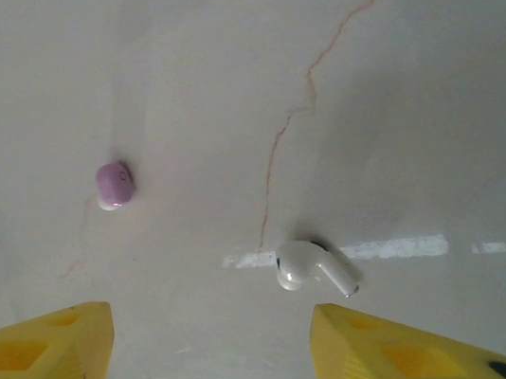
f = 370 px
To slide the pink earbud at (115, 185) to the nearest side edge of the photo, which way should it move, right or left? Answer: left
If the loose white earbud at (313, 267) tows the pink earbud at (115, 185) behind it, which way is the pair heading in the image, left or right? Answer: right
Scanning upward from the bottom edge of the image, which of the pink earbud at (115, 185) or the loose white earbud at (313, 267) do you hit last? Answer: the pink earbud
